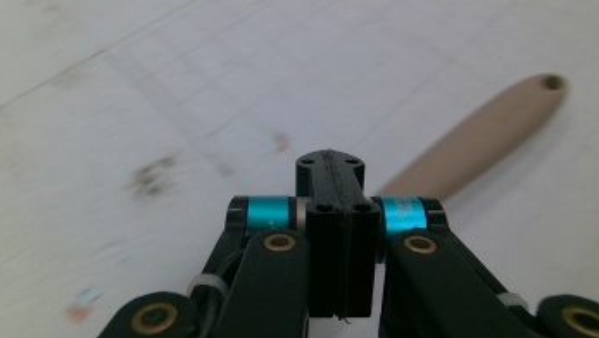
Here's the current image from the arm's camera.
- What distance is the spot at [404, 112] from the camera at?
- Looks like 6.9 inches.
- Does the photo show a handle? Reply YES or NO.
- YES.
